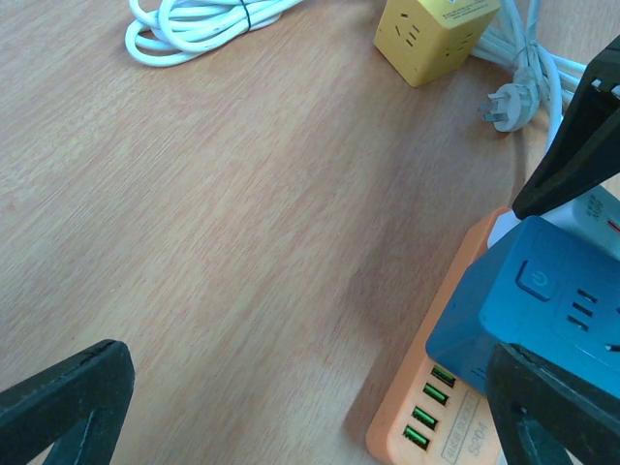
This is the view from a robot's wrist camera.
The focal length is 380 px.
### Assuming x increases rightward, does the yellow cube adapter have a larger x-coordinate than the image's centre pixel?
Yes.

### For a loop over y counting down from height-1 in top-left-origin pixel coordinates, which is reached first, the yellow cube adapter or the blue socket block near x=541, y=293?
The blue socket block.

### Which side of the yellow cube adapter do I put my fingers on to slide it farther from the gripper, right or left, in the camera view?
Left.

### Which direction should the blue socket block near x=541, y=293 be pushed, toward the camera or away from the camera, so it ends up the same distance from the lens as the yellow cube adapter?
Away from the camera.

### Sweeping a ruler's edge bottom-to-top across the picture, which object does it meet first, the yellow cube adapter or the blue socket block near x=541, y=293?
The blue socket block.

